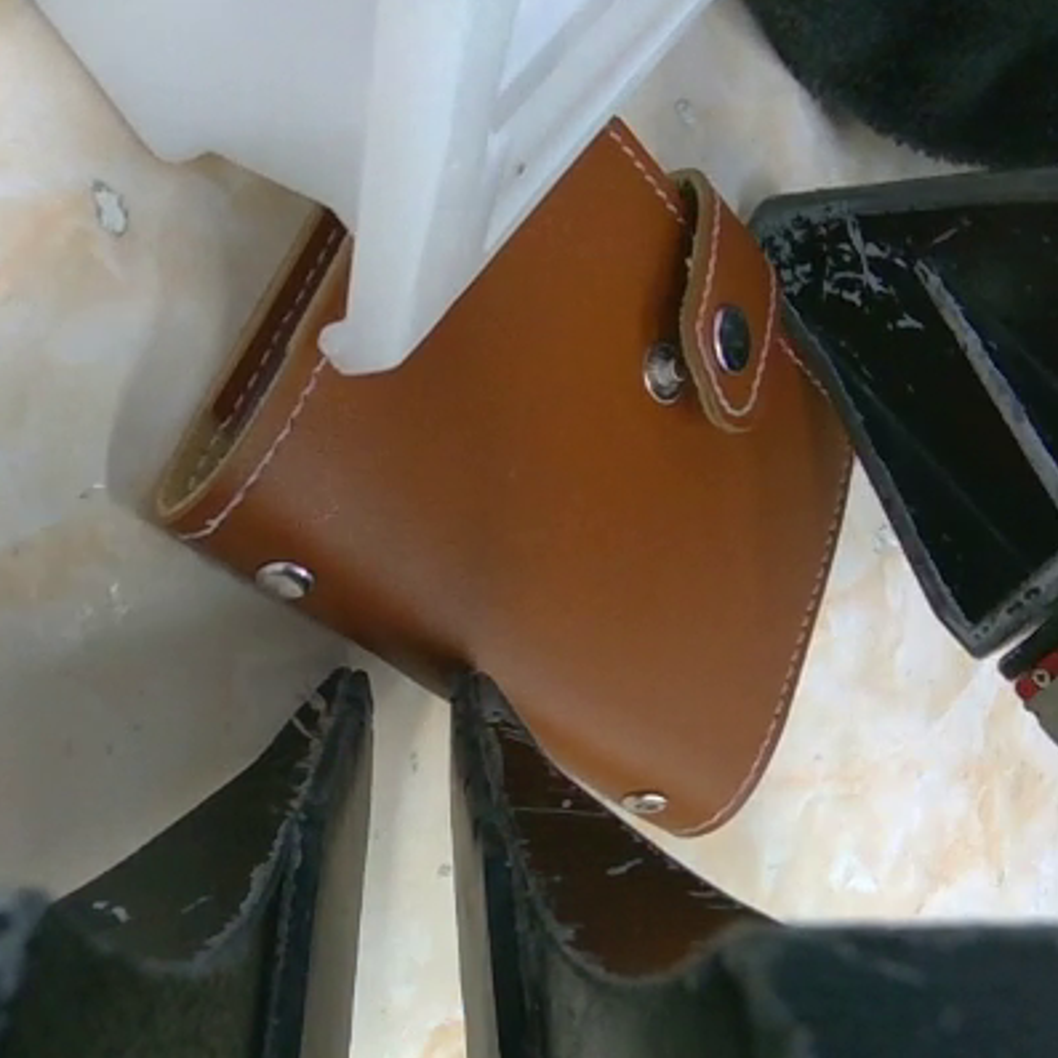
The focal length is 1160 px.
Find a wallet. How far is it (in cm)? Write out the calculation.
Position in the image: (542, 510)
Opposite edges: (422, 683), (718, 195)
Size in pixels = √((718 - 422)² + (683 - 195)²) = 571 px
True size ≈ 8.0 cm
Distance from the camera = focal length · true size / size in pixels = 1160 · 8.0 / 571 = 16.3 cm
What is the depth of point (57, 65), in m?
0.124
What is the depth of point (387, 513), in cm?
13.5
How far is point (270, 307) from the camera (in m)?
0.138
